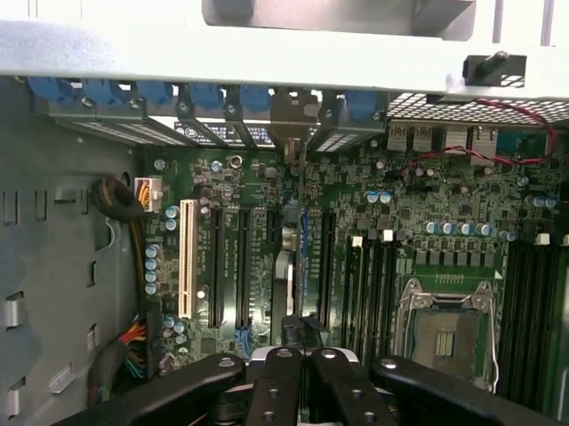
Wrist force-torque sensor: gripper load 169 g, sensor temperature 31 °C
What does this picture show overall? A black gripper reaches into an open computer case, over a green circuit board with card slots, memory slots and a processor socket.
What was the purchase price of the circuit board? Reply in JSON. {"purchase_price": null, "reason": "can't tell from the photo"}
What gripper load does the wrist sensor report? The wrist sensor reports a gripper load of 169 g.
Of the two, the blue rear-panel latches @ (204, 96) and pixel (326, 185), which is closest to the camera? The blue rear-panel latches @ (204, 96), I think.
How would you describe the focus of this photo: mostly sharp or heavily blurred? Mostly sharp
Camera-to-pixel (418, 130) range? Roughly 240 millimetres.
